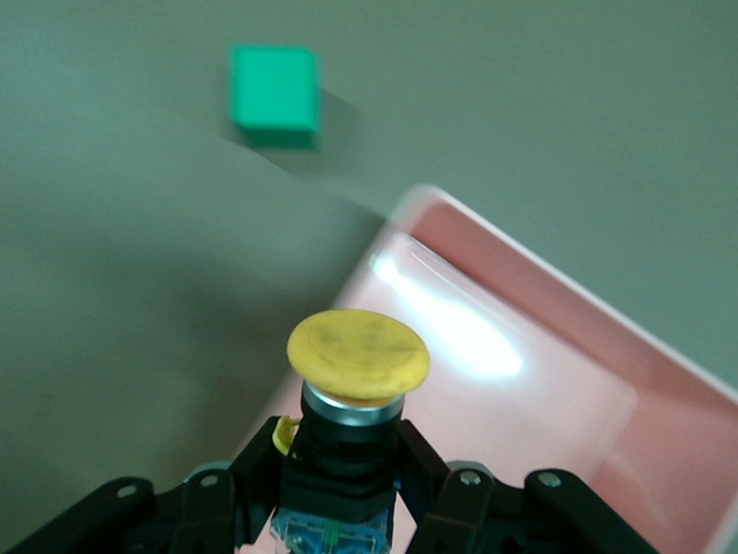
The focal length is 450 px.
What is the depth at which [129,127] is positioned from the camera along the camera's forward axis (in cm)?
31.4

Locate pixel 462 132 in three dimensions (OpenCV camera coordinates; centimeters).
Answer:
(6.8, -10.9, 33.0)

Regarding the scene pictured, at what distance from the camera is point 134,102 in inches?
12.38

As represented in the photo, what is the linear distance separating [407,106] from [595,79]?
14.8 cm

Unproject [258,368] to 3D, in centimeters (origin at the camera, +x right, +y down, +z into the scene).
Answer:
(-8.0, 6.4, 31.6)

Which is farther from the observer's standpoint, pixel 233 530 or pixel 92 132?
pixel 92 132

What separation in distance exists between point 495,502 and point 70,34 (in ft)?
1.28

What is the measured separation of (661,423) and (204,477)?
0.31 metres

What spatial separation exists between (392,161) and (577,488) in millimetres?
263

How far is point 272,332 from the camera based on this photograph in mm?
317

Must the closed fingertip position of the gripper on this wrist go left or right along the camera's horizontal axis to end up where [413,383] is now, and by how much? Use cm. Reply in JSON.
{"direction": "right", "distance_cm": 2.1}

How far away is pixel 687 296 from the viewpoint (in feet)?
1.12

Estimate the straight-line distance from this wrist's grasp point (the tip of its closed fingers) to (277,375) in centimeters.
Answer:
16.3

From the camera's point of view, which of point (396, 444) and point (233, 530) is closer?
point (233, 530)

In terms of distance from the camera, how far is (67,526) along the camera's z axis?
0.10 metres

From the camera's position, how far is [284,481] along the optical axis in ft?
0.40

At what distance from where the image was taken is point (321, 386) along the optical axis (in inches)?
4.38

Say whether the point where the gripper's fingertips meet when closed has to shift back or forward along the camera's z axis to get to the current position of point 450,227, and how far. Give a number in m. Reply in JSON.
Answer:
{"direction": "forward", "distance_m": 0.100}

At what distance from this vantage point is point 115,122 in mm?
313

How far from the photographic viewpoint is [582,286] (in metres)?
0.34

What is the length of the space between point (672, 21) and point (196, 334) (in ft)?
1.42

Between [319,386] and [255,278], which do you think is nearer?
[319,386]

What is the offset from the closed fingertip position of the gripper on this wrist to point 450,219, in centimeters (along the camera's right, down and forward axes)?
(5.5, -9.3, 8.9)

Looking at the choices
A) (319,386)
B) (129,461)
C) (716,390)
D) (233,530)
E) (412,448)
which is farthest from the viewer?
(129,461)

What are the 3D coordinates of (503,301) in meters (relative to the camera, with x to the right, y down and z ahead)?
(0.096, 0.017, 0.327)

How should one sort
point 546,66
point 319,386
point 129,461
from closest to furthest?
point 319,386 < point 129,461 < point 546,66

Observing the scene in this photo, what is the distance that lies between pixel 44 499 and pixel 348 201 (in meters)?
0.29
